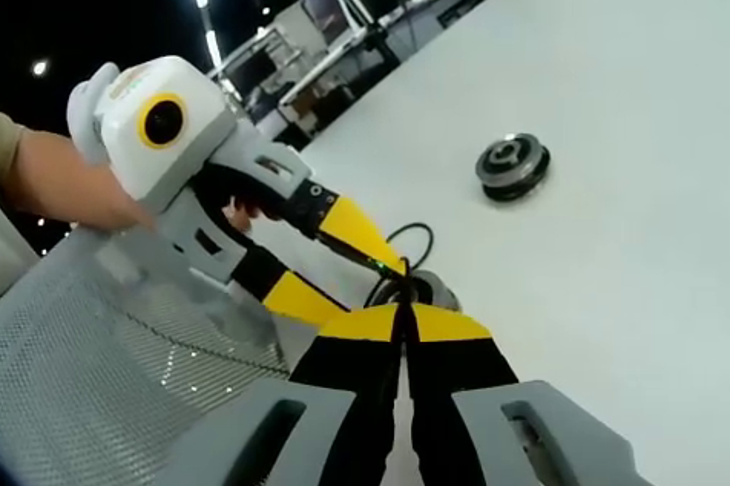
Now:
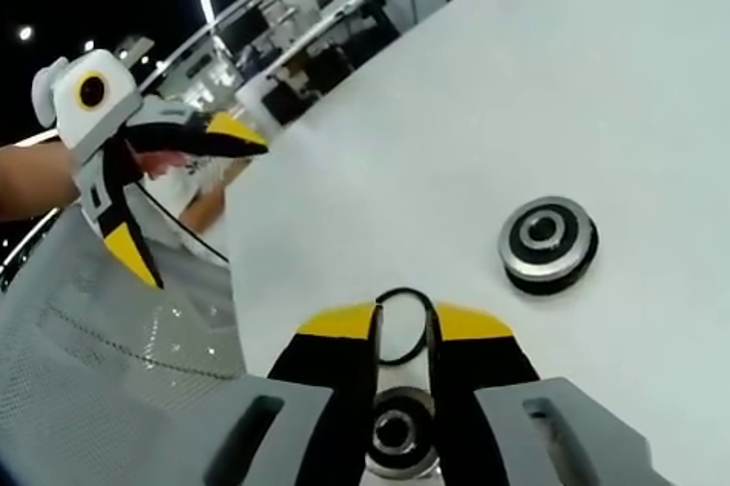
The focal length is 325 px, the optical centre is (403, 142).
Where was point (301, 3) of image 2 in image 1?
[306, 45]
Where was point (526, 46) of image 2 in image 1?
[506, 53]
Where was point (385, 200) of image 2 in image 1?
[393, 175]
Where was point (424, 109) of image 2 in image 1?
[423, 111]
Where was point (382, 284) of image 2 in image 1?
[392, 228]
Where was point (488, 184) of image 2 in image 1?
[472, 147]
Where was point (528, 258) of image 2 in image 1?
[497, 173]
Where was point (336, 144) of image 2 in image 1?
[350, 150]
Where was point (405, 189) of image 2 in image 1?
[409, 165]
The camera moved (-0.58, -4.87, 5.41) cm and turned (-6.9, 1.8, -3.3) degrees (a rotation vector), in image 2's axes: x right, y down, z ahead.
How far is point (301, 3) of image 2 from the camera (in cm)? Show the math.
Match in image 1: (306, 45)
Lens distortion: too large to triangulate
Depth ≈ 398.3 cm
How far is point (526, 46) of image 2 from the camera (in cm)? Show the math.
Match in image 1: (506, 53)
Lens distortion: too large to triangulate
Depth ≈ 31.1 cm
